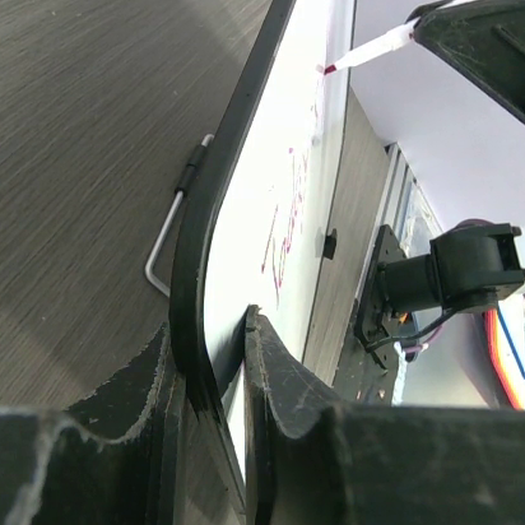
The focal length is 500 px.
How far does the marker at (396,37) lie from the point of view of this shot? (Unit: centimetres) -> 24.8
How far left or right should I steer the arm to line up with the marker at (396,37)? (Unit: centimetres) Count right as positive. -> 9.1
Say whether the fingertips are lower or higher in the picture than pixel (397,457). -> higher
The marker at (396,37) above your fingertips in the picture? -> yes
